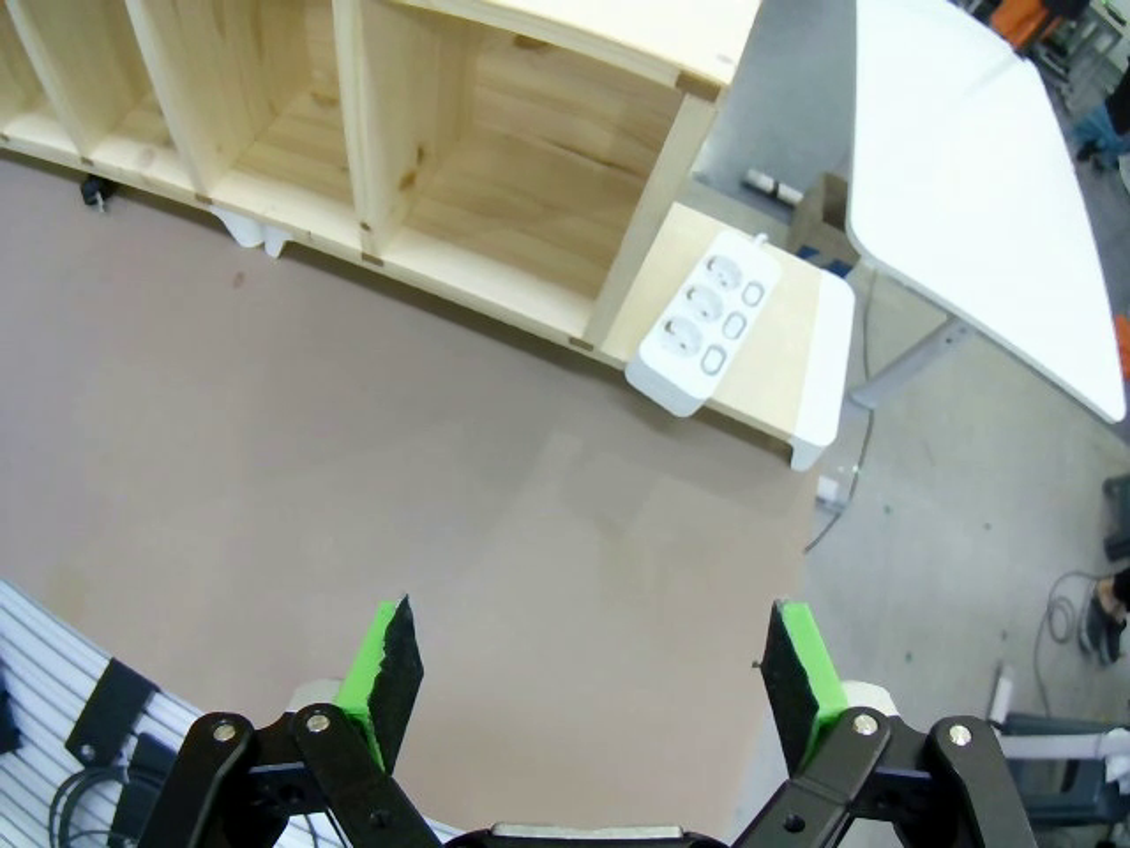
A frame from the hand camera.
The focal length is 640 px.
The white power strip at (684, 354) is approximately 0.068 meters in width.
